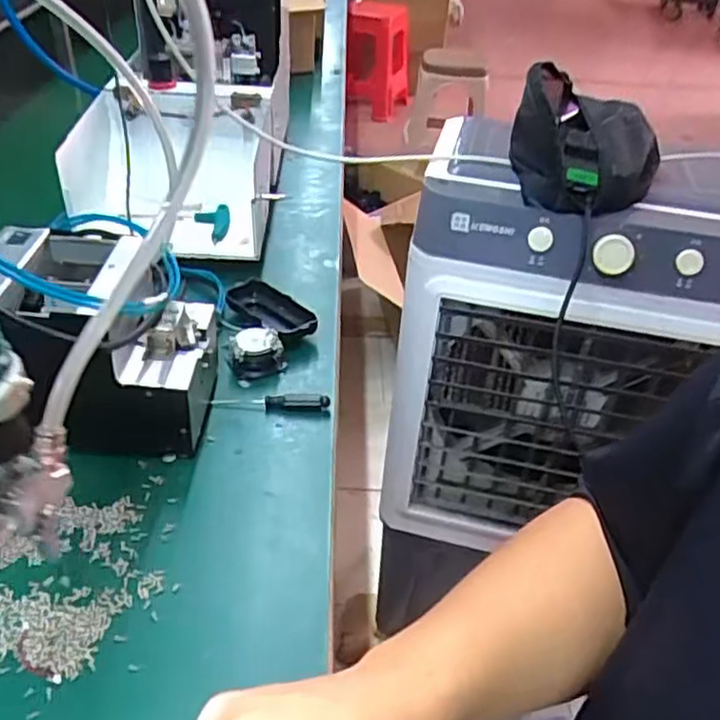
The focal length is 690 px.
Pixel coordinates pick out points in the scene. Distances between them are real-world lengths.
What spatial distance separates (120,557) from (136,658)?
0.08m

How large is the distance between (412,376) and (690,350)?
317 millimetres

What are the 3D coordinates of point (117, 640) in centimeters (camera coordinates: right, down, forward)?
(-16.1, 18.6, 45.9)

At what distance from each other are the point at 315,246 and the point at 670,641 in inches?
27.38

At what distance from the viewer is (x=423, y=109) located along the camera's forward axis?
8.728 feet

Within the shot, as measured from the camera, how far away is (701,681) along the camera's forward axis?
0.26 metres

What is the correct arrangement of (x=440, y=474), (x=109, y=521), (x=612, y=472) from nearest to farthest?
(x=612, y=472) → (x=109, y=521) → (x=440, y=474)

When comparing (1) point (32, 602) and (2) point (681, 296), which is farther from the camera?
(2) point (681, 296)

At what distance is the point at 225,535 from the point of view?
534 millimetres

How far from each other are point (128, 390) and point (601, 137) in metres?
0.53

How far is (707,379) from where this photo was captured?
34.3 cm

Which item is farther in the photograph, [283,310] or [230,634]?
[283,310]

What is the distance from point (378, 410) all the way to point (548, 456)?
89.2cm

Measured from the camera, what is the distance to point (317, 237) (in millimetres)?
928

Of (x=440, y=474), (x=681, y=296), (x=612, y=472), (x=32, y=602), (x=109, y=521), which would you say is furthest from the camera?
(x=440, y=474)

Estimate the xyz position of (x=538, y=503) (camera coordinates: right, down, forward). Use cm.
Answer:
(23.4, 18.8, 90.6)

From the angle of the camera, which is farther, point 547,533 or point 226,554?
point 226,554

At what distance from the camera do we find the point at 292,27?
136.8 centimetres

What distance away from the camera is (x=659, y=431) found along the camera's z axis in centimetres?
36.8

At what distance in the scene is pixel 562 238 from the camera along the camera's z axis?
704 mm

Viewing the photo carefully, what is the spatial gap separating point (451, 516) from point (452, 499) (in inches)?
1.06

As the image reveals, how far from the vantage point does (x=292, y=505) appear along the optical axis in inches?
22.18

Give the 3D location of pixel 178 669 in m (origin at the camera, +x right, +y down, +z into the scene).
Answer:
(-0.120, 0.205, 0.457)
